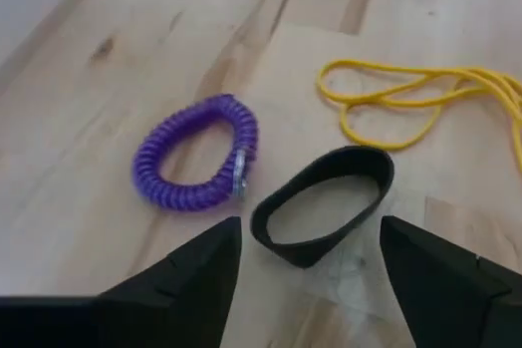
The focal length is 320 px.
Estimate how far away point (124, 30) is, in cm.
17.6
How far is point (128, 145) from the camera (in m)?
0.143
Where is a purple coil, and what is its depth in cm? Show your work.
Pixel: (182, 197)
Edge pixels: (157, 204), (240, 103)
Size in pixels = √((240 - 157)² + (204 - 103)²) = 131 px
True size ≈ 5.3 cm
Distance from the camera = focal length × true size / size in pixels = 320 × 5.3 / 131 = 12.9 cm
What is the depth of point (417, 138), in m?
0.137
